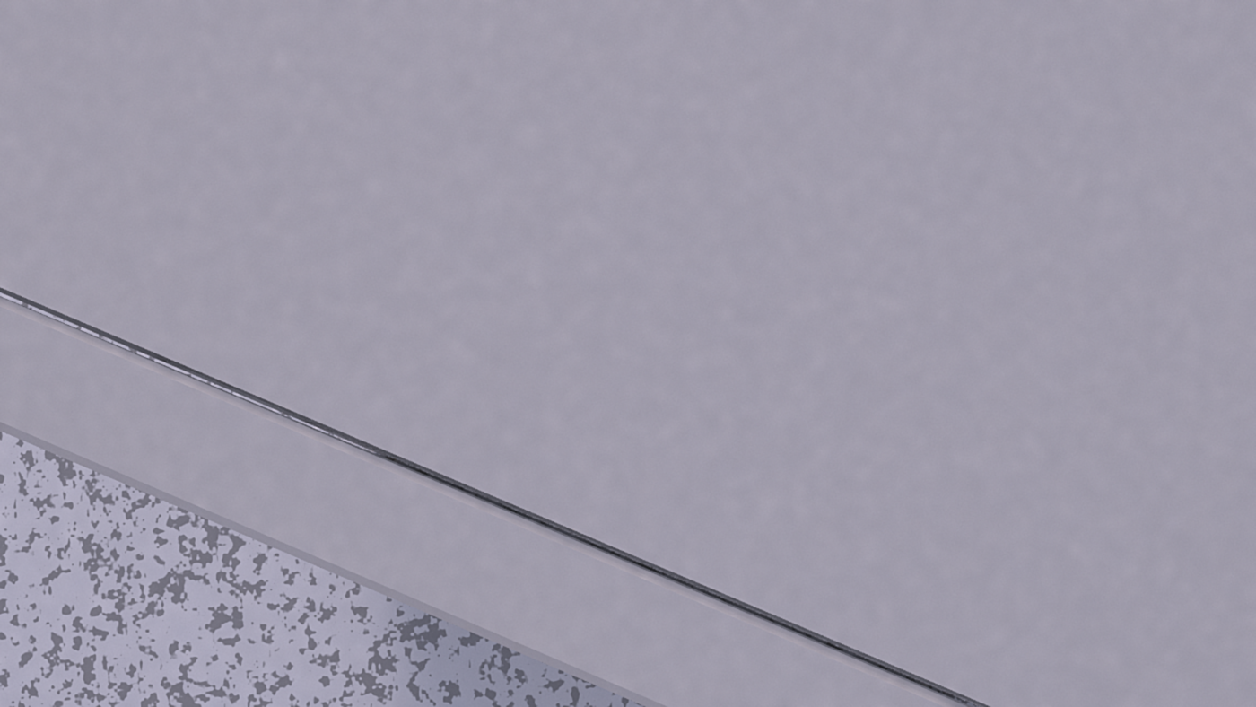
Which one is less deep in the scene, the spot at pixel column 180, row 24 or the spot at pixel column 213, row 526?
The spot at pixel column 180, row 24
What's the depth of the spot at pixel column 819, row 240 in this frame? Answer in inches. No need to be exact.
10 inches
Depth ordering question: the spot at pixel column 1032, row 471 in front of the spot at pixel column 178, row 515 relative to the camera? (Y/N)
Y
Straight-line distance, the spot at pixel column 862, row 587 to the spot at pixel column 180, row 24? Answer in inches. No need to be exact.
4 inches
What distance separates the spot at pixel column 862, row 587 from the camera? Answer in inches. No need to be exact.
10 inches
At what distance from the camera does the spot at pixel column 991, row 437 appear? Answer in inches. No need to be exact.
10 inches
